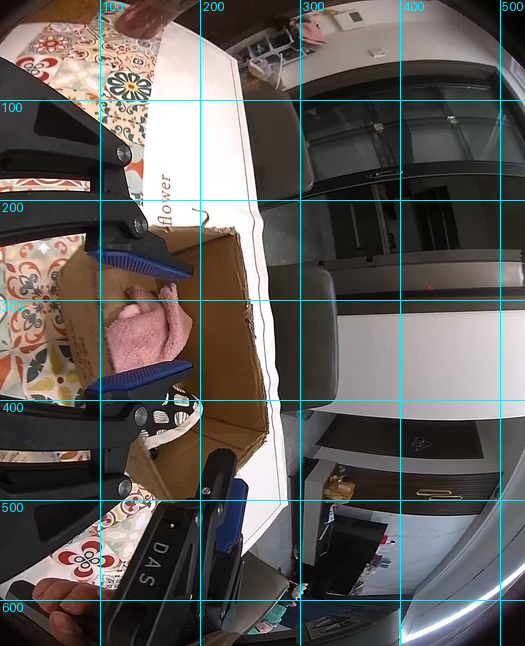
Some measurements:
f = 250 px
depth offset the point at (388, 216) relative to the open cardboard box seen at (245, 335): 255.0 cm
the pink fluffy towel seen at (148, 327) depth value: 23.4 cm
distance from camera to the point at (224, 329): 26.7 cm
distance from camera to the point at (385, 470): 191.5 cm
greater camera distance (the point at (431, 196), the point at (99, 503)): The point at (431, 196)
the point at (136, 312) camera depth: 24.8 cm
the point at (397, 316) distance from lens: 109.0 cm
